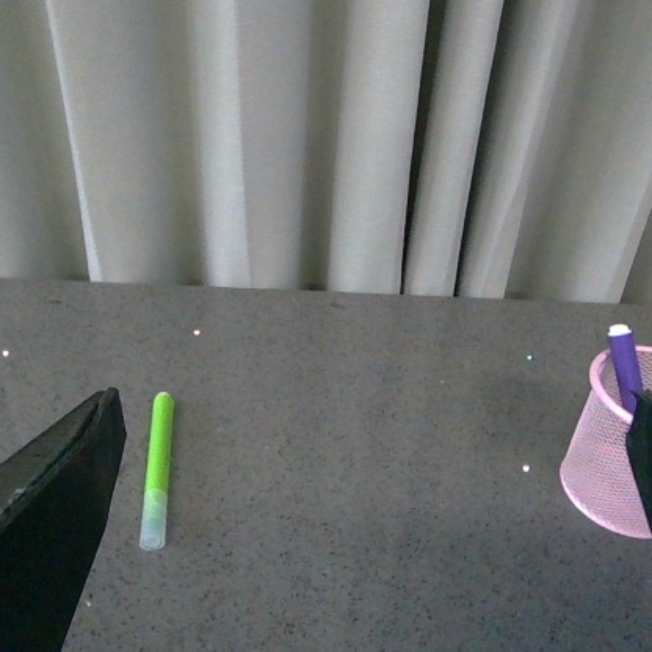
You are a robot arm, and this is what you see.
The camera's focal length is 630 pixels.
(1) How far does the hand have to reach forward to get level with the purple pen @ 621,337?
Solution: 259 millimeters
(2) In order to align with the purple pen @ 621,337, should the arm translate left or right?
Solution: Right
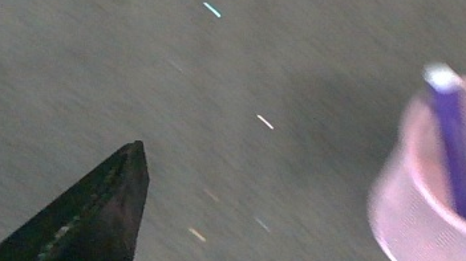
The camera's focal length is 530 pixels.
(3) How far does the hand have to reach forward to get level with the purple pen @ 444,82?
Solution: 138 millimeters
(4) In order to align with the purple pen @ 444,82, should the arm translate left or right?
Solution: Right
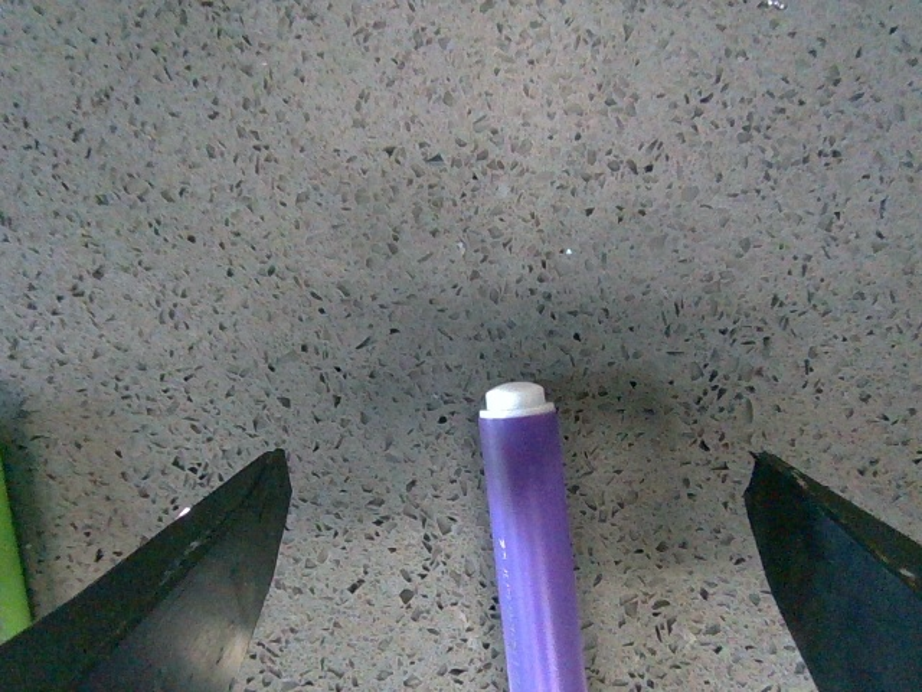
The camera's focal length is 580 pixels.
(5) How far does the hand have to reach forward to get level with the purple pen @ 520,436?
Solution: 11 millimeters
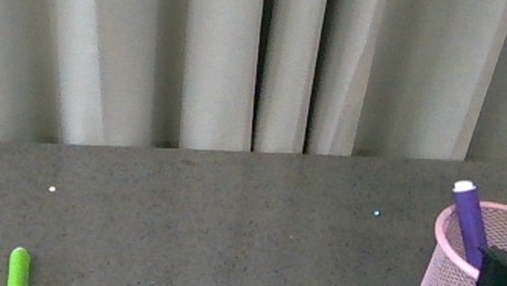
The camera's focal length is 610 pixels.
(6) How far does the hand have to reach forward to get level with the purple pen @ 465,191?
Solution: 260 millimeters
